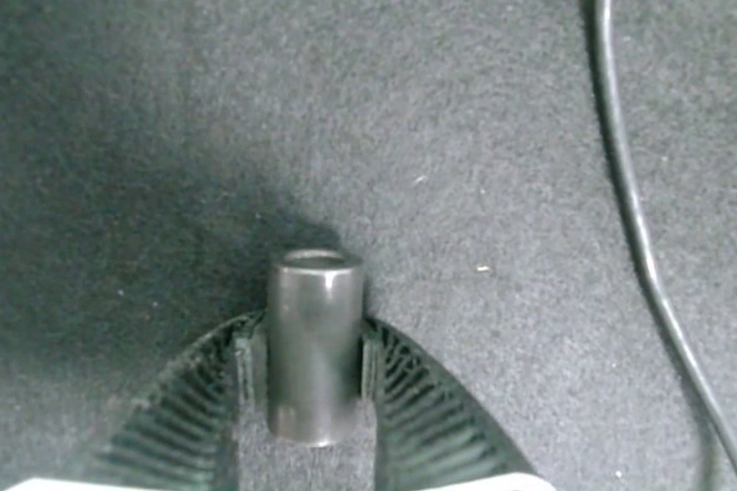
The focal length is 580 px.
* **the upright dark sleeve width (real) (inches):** 0.7
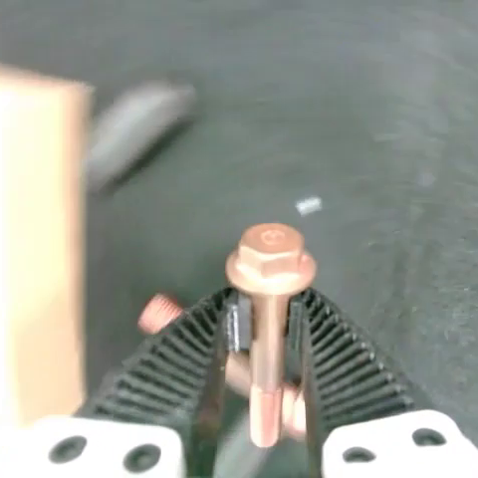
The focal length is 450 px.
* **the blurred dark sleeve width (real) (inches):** 0.9
